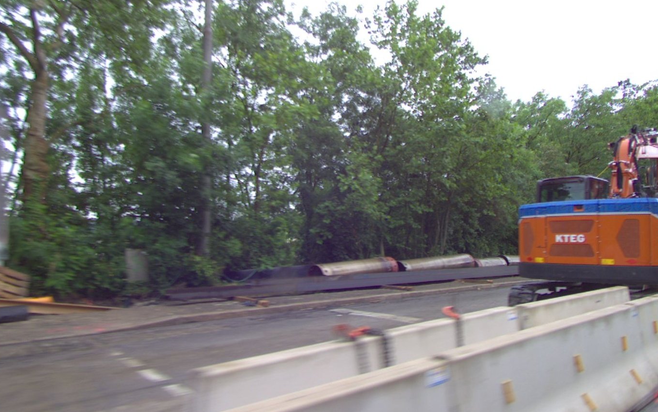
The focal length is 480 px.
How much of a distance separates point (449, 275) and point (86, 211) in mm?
11469

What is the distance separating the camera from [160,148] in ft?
42.2

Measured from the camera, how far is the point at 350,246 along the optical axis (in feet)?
59.4

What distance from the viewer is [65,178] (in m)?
14.6

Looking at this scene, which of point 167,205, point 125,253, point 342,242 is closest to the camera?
point 125,253

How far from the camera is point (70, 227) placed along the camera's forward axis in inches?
405

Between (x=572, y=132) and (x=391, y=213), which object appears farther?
(x=572, y=132)

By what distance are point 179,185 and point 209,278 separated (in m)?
2.45

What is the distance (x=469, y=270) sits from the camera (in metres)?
17.4

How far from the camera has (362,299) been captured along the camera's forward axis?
11446 mm

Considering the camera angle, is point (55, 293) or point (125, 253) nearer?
point (55, 293)

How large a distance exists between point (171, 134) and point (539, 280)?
872cm

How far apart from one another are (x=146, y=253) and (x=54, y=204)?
9.36 ft

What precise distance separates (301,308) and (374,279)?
430cm

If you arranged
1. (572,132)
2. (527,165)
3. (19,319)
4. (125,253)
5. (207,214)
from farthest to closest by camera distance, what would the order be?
(572,132) > (527,165) > (207,214) > (125,253) > (19,319)

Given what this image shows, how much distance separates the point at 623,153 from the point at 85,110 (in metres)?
11.9

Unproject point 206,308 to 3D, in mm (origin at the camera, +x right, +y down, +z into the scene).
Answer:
(-2322, 1861, 8873)

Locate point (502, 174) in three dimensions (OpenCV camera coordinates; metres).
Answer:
(7.85, -1.32, 22.45)

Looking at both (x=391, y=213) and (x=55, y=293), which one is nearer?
(x=55, y=293)

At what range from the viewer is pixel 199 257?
11.9 metres

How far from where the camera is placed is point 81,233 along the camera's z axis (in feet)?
35.9

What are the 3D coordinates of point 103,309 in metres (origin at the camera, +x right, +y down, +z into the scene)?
(-4.60, 2.02, 9.39)

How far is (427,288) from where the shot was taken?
43.7 feet
